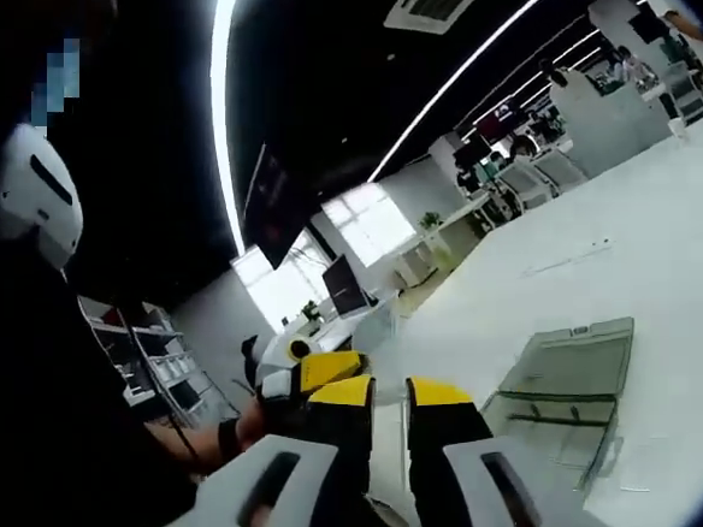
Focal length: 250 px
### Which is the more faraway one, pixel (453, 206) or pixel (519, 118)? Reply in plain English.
Between pixel (453, 206) and pixel (519, 118), the more distant from the lens is pixel (453, 206).

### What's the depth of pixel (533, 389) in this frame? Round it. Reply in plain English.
The range from the camera to pixel (533, 389) is 0.2 m.

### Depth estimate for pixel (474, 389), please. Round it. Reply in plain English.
From the look of it, pixel (474, 389) is 0.3 m from the camera.

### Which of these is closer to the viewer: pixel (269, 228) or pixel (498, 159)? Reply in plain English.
Of the two, pixel (269, 228) and pixel (498, 159), the one nearest the camera is pixel (269, 228).

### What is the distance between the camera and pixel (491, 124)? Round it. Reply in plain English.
The depth of pixel (491, 124) is 2.3 m.

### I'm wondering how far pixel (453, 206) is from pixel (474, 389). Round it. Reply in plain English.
Straight-line distance, pixel (474, 389) to pixel (453, 206): 6.1 m.

